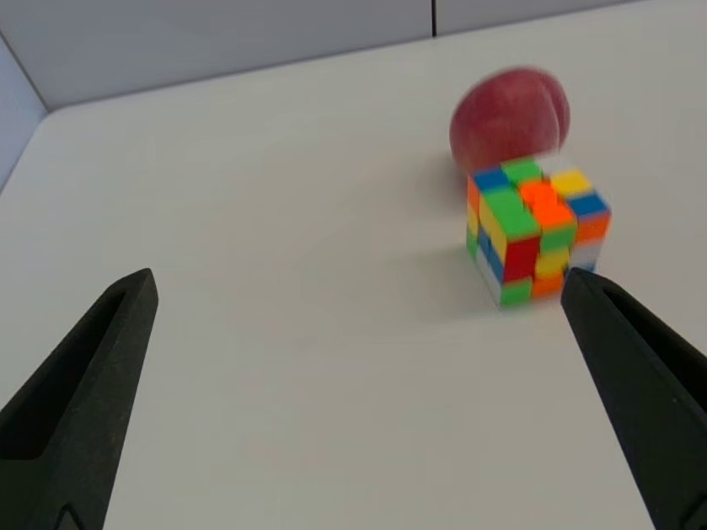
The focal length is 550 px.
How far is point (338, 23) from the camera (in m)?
0.51
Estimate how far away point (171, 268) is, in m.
0.39
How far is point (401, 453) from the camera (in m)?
0.27
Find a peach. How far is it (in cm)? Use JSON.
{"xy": [510, 118], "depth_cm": 31.7}
